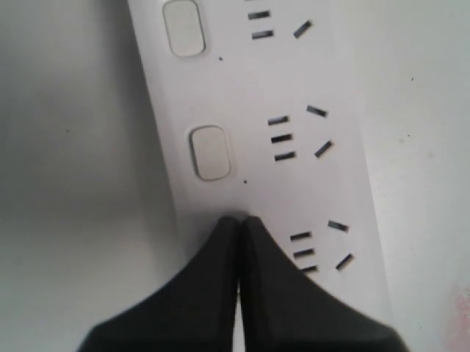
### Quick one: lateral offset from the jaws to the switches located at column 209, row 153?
0.009 metres to the left

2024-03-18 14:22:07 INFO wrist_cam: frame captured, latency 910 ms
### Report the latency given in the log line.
The logged latency is 910 ms.

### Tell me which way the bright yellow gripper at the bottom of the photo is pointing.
The gripper at the bottom is black, not yellow, and it points up the photo.

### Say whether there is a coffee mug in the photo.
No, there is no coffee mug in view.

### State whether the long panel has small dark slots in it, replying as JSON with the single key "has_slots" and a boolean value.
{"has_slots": true}

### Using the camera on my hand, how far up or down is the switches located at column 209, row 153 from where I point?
0.035 metres up

